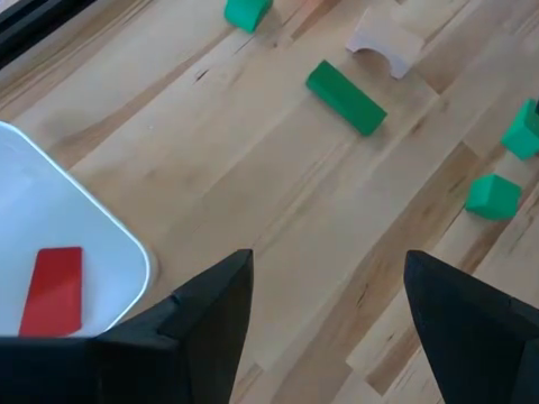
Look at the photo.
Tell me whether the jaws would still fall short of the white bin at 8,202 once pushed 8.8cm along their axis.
Yes
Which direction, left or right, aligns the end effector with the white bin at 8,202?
Left
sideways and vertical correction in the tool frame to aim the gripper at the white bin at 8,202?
Left 23.2cm; down 3.5cm
